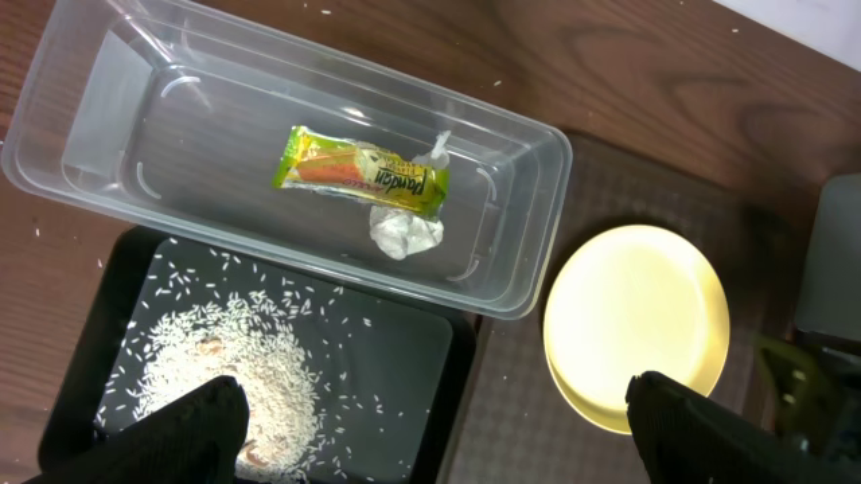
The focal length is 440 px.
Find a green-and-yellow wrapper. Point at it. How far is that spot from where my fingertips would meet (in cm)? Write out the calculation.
Where the fingertips would meet: pixel (429, 397), depth ≈ 9.5 cm
Green-and-yellow wrapper: pixel (330, 166), depth ≈ 33.7 cm
Ahead = object depth - fingertip depth = 33.7 - 9.5 = 24.2 cm
Right of the fingertips ≈ -7.9 cm
Down from the fingertips ≈ -9.3 cm
Distance = √(ahead² + right² + down²) = √(24.2² + (-7.9)² + (-9.3)²) = 27.1 cm
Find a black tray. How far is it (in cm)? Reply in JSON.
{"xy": [396, 455], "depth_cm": 36.7}
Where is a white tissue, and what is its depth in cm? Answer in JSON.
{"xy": [405, 234], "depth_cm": 34.4}
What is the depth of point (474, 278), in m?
0.375
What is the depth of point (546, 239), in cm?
29.4
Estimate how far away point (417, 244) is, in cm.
35.6
